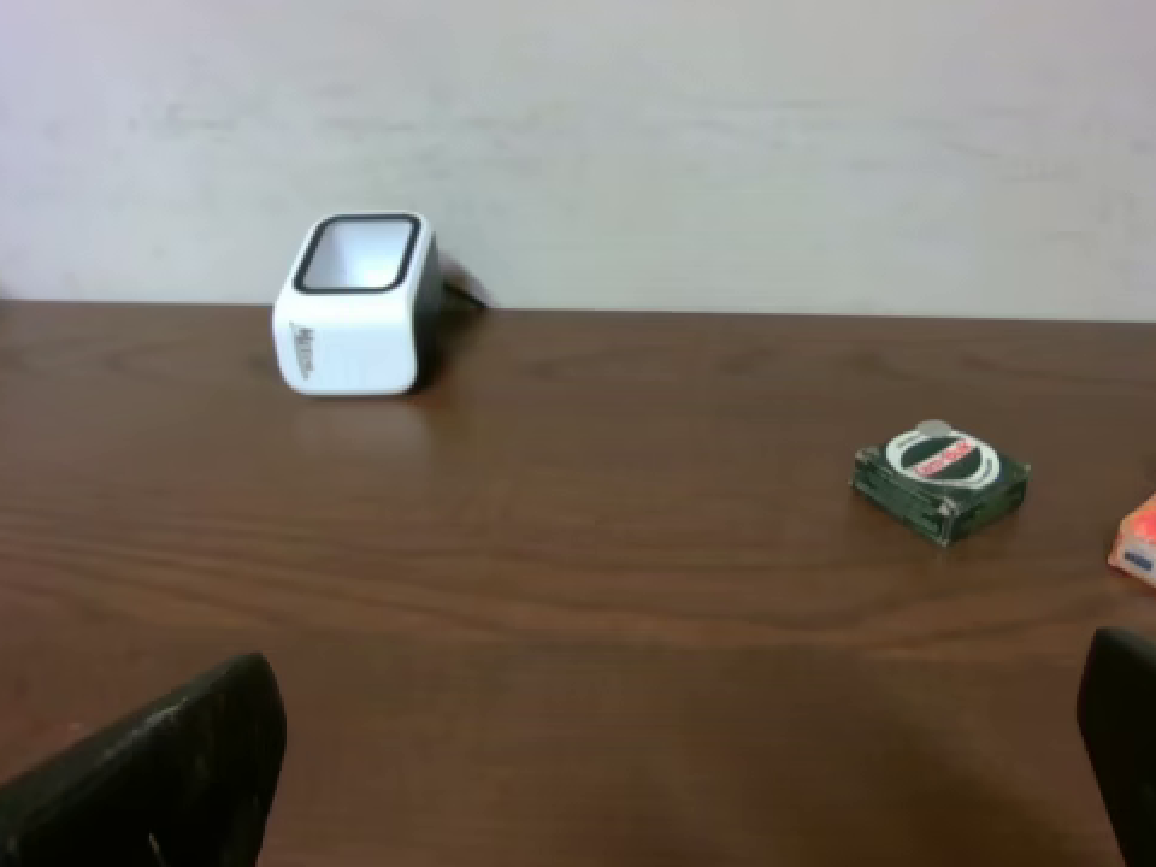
[request] Suppose the lens faces south horizontally: is the dark green Zam-Buk box at (938, 478) more to the west or east of the image centre?
[reply] west
[request] In normalised coordinates running from -1 at the left edge to +1 at the right edge, is the dark green Zam-Buk box at (938, 478)'s horizontal coordinate negative or positive?
[reply] positive
